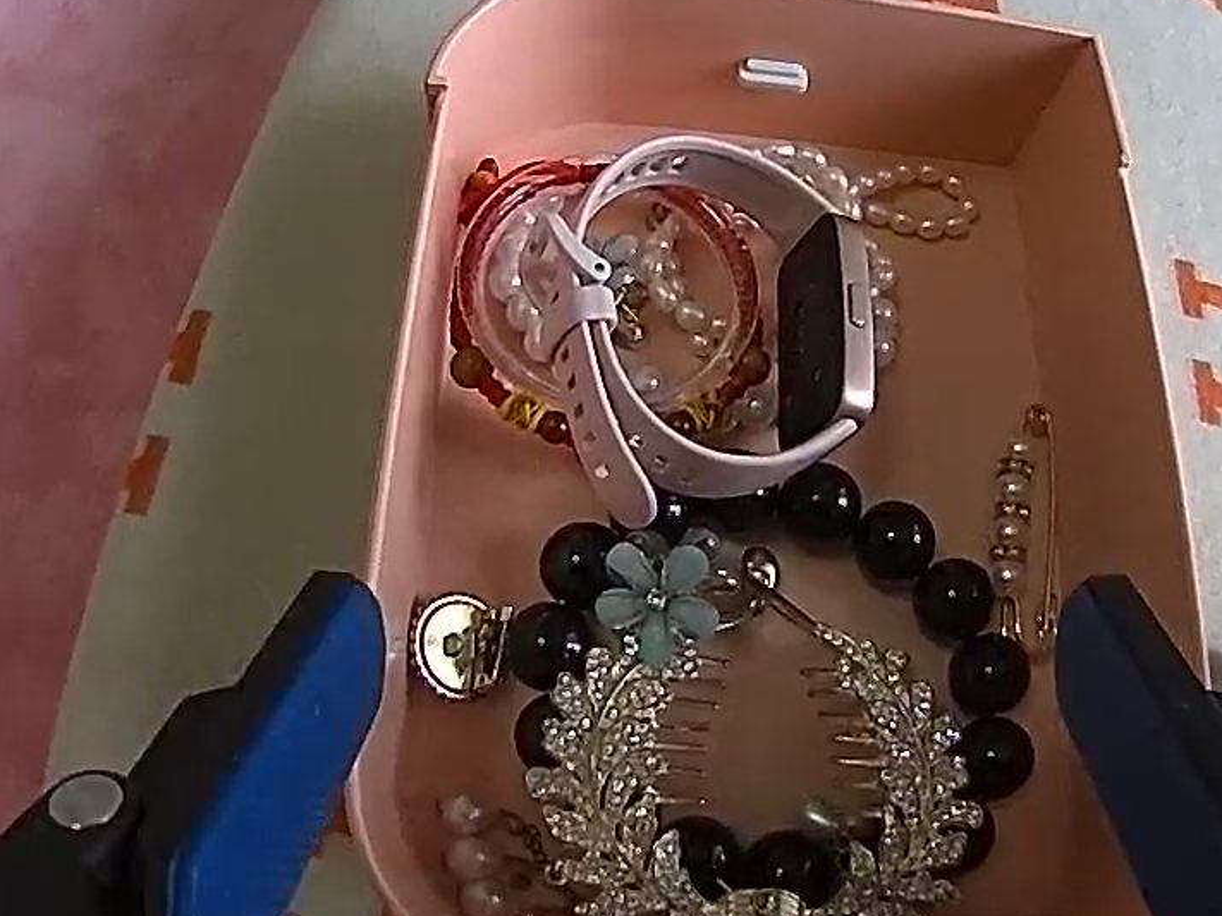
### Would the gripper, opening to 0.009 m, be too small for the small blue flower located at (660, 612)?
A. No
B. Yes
B. Yes

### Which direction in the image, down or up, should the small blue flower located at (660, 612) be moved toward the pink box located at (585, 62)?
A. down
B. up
B. up

